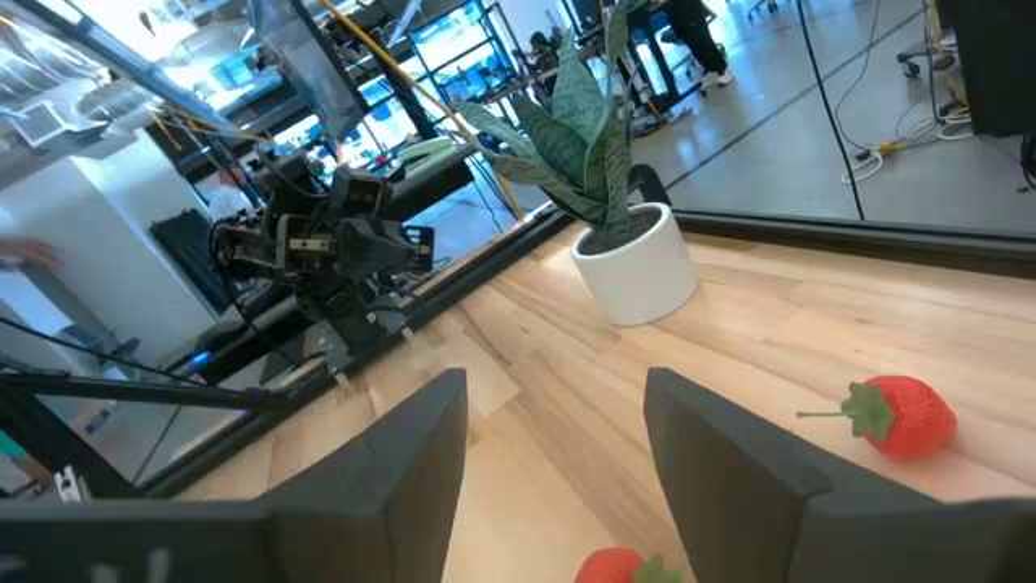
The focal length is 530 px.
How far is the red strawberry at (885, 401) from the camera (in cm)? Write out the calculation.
Real size ≈ 3.5 cm
Edge pixels: (868, 441), (897, 376)
Size in the image = √((897 − 868)² + (441 − 376)²) = 71 px
Depth = focal length × real size / size in the image = 530 × 3.5 / 71 = 26.1 cm
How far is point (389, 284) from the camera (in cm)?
83.2
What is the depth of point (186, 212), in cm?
485.8
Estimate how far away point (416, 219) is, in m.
1.06
